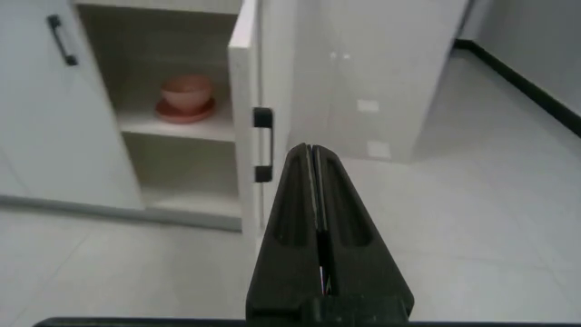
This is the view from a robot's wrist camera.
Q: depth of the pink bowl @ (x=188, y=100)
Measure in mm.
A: 800mm
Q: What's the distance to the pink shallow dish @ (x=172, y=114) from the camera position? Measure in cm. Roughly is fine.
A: 80cm
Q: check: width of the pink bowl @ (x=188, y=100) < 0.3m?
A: yes
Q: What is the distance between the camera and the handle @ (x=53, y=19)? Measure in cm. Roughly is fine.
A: 60cm
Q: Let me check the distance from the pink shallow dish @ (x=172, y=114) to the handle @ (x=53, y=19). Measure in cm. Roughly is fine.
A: 31cm
